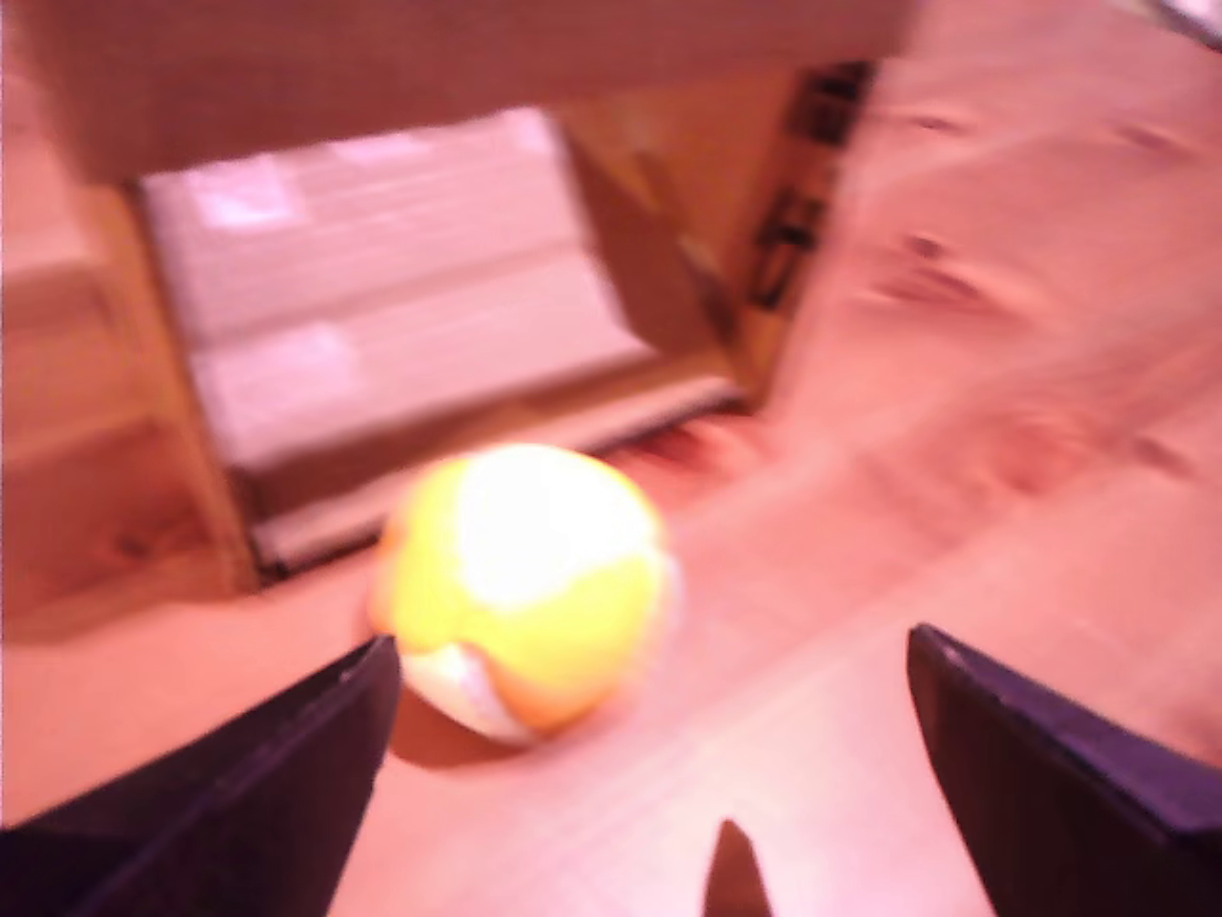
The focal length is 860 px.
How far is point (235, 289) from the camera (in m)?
0.199
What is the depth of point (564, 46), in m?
0.138
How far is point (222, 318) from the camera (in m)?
0.197
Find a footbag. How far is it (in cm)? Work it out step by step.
Location: (522, 585)
Edges: (460, 457), (587, 716)
Size in pixels = √((587 - 460)² + (716 - 457)²) = 288 px
Physical size ≈ 5.6 cm
Depth = focal length × physical size / size in pixels = 860 × 5.6 / 288 = 16.7 cm
